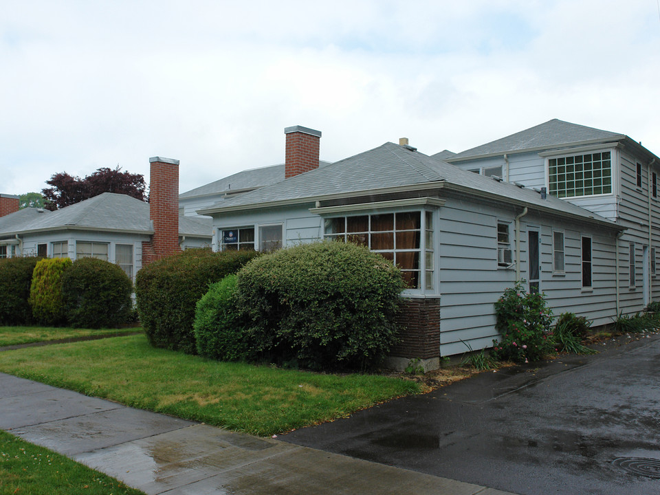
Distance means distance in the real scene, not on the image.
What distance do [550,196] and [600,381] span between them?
958cm

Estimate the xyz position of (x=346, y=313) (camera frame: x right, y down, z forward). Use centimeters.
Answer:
(27, 107, 906)

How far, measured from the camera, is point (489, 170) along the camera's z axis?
20.6 m

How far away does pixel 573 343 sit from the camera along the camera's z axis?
1308 cm

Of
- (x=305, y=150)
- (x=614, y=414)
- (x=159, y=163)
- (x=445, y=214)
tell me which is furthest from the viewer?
(x=159, y=163)

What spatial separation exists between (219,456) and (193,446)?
473 millimetres

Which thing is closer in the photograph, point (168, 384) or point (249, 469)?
point (249, 469)

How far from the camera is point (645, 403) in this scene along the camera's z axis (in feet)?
26.2

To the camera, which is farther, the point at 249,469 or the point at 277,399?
the point at 277,399

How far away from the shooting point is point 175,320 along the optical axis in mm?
11662

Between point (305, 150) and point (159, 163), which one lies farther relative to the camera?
point (159, 163)

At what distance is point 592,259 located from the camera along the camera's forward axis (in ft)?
53.7

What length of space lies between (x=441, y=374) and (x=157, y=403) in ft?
15.7

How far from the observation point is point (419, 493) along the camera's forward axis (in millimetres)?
4693

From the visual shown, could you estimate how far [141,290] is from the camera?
491 inches

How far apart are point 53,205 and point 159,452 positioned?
38.9m

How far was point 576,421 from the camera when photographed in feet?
23.2

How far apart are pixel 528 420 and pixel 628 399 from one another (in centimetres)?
215

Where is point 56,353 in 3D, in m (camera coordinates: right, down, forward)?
(-5.84, 2.25, 11.65)

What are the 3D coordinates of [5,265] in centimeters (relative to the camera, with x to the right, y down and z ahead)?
(-1006, 56, 1687)

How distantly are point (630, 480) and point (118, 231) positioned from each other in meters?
17.5

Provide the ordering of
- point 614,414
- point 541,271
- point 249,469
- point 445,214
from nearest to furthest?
point 249,469 < point 614,414 < point 445,214 < point 541,271

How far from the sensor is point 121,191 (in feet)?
132
